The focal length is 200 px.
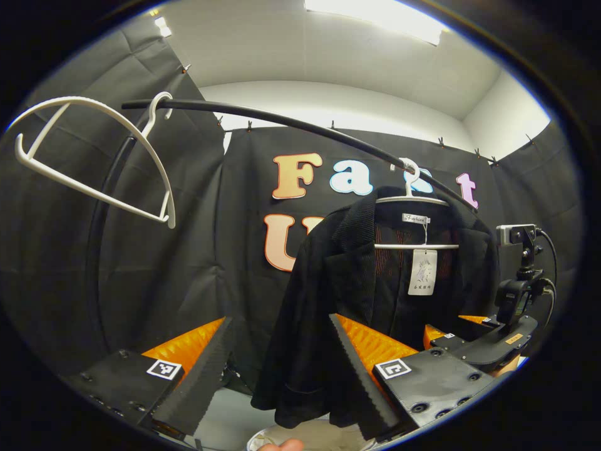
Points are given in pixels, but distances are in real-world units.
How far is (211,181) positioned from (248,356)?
1.14m

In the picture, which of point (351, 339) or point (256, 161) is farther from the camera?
point (256, 161)

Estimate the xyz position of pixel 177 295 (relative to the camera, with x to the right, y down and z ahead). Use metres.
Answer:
(-0.542, 0.357, 0.721)

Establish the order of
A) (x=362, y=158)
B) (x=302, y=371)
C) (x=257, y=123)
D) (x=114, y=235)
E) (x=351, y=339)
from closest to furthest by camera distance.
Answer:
(x=351, y=339), (x=302, y=371), (x=114, y=235), (x=362, y=158), (x=257, y=123)

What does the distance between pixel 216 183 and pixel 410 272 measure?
1.11 metres

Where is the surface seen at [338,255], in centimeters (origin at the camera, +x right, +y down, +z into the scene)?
(6.0, 5.3, 30.5)

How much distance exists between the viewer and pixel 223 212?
106.5 centimetres

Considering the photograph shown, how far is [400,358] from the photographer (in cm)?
7.0

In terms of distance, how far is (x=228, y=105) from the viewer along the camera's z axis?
0.24 m

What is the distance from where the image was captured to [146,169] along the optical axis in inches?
21.01

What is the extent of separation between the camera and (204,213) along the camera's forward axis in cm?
95.7

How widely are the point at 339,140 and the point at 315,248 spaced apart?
210mm

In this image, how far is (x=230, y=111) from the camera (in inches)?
9.55

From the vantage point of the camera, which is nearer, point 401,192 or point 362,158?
point 401,192

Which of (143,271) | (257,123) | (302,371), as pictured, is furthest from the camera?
(257,123)

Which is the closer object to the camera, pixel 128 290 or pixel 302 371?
pixel 302 371

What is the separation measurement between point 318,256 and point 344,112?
1961 mm

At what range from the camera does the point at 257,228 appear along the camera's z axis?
104.4 cm

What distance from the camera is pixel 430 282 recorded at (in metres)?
0.27

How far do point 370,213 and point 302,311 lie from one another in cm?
21.4

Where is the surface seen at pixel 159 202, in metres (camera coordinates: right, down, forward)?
(-0.536, -0.103, 0.624)

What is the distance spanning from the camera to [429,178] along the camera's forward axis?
361mm

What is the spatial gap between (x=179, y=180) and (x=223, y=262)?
533 mm
